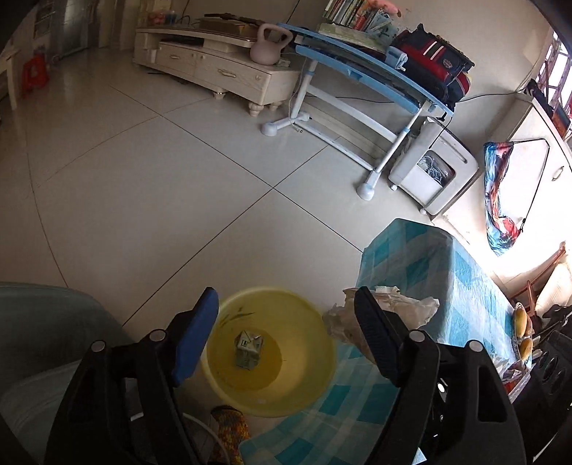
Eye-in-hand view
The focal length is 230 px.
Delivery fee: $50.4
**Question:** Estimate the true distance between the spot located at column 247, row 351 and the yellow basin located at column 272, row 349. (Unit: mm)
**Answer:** About 62 millimeters

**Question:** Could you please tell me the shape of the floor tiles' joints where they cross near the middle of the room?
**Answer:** A cross shape

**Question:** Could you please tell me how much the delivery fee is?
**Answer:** The delivery fee is $50.4.

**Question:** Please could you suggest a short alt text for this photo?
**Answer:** Robot gripper over a tiled living space

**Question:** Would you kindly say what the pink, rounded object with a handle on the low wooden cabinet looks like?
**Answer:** It looks like a pink jug or pitcher.

